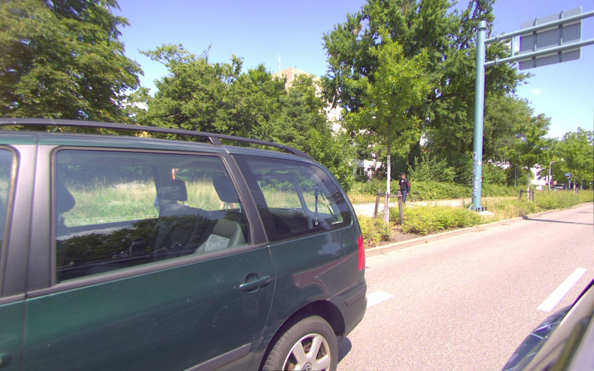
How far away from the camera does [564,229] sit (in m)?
10.2

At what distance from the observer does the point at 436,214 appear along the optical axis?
923cm

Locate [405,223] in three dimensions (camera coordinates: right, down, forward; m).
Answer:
(3.11, 1.10, 8.47)

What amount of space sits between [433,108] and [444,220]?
16321 millimetres

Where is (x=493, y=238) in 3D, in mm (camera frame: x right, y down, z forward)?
(5492, 1501, 8399)

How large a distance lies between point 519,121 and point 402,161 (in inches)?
842

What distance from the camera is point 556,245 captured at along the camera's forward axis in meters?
7.58

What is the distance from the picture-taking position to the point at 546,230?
983 centimetres

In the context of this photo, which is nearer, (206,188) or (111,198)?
(111,198)

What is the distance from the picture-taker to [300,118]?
66.3 ft

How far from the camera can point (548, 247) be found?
7.25 meters

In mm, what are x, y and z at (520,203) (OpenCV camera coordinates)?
(10901, 1007, 14695)

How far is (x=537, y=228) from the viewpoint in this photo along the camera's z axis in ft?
34.7

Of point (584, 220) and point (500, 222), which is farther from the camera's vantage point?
point (584, 220)

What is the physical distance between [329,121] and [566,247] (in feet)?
43.9

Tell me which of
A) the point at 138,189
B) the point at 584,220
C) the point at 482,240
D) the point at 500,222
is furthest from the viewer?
the point at 584,220

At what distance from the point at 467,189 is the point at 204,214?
2658 cm

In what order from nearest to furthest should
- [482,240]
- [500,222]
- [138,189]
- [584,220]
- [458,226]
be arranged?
1. [138,189]
2. [482,240]
3. [458,226]
4. [500,222]
5. [584,220]

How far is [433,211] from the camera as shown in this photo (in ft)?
31.5

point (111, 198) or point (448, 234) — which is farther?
point (448, 234)

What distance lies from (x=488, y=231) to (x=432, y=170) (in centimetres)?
1506

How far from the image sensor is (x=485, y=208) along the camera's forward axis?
1251 cm

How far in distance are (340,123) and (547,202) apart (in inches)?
625
